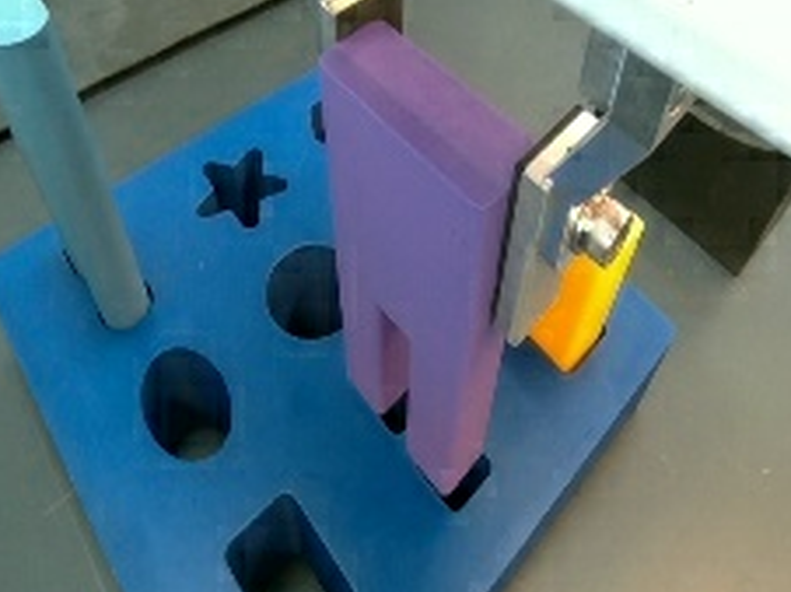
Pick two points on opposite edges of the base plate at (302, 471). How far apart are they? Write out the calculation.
True span: about 23.9 cm
Edge pixels: (29, 241), (496, 586)
Apparent span = sqrt((496 - 29)^2 + (586 - 241)^2) = 581 px
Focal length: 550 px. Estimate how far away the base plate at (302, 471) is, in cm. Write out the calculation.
Distance = focal length * true span / apparent span = 550 * 23.9 / 581 = 22.6 cm
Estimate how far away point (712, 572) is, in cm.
25.1
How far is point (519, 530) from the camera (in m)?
0.20
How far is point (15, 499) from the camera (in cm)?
24.9
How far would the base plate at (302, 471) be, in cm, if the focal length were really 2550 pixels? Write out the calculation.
Distance = focal length * true span / apparent span = 2550 * 23.9 / 581 = 104.9 cm
